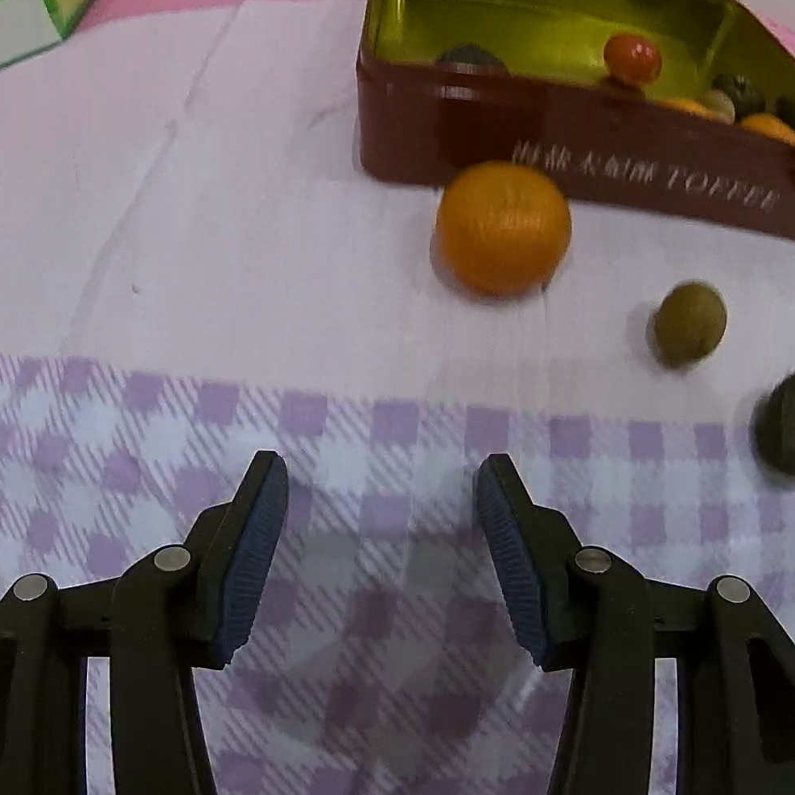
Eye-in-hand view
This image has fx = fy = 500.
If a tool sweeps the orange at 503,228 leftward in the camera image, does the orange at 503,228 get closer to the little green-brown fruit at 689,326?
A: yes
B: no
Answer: B
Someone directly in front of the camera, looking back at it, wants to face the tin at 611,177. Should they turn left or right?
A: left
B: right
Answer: A
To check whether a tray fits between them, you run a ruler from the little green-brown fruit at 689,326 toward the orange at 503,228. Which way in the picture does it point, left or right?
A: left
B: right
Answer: A
